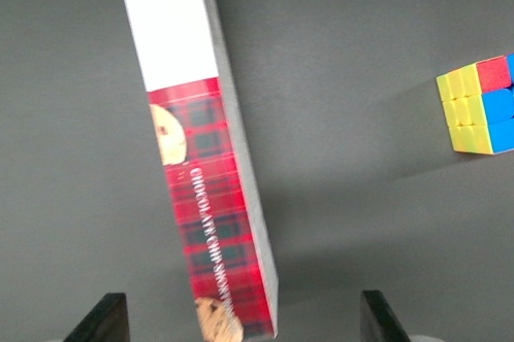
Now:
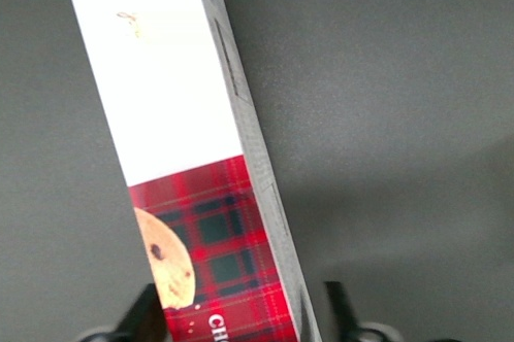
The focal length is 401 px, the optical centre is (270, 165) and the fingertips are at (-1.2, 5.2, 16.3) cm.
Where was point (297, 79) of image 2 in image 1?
[259, 43]
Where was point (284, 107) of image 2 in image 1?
[249, 62]
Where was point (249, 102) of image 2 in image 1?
[225, 53]
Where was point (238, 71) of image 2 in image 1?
[220, 31]
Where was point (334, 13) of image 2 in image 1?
out of view
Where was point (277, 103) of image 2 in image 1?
[244, 58]
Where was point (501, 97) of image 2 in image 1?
[396, 65]
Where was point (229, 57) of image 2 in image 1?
[214, 21]
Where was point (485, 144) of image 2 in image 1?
[384, 97]
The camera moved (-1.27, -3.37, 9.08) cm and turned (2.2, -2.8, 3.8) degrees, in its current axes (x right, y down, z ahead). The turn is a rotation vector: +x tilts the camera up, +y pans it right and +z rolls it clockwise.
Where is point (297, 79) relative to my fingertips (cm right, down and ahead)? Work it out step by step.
Match in image 1: (259, 43)
Lens distortion: small
With the camera's turn undone = (259, 43) rotated by (-2.2, 2.8, -3.8) degrees = (271, 60)
Shift in x = 271 - 297 = -26 px
Pixels from centre = 271 - 270 = 1 px
Depth = (focal length * move right - pixels from centre * move ahead) / shift = (401 * (-1.27) - 1 * 9.08) / (-26) = (-509.27 - 9.08) / (-26) = -518.35 / (-26) = 19.9 cm
Right of the camera = (x - centre x) * depth / focal length = (297 - 270) * 19.9 / 401 = 1.3 cm
Down from the camera = (y - centre y) * depth / focal length = (79 - 165) * 19.9 / 401 = -4.3 cm
From the fingertips = (right, down, depth) - fingertips = (1.3, -4.3, 19.9) - (-1.2, 5.2, 16.3) = (2.5, -9.5, 3.6) cm
If I closed now, would that point be between the fingertips? no
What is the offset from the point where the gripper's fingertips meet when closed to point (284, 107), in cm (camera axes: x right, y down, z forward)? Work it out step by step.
Match in image 1: (249, 62)
Lens distortion: small
With the camera's turn undone = (249, 62) rotated by (-2.2, 2.8, -3.8) degrees = (263, 79)
Shift in y = 79 - 107 = -28 px
Pixels from centre = 79 - 165 = -86 px
Depth = (focal length * move down - pixels from centre * move ahead) / shift = (401 * (-3.37) - (-86) * 9.08) / (-28) = (-1351.37 - (-780.88)) / (-28) = -570.49 / (-28) = 20.4 cm
Right of the camera = (x - centre x) * depth / focal length = (284 - 270) * 20.4 / 401 = 0.7 cm
Down from the camera = (y - centre y) * depth / focal length = (107 - 165) * 20.4 / 401 = -3.0 cm
From the fingertips = (right, down, depth) - fingertips = (0.7, -3.0, 20.4) - (-1.2, 5.2, 16.3) = (1.9, -8.2, 4.1) cm
If I closed now, would that point be between the fingertips? no
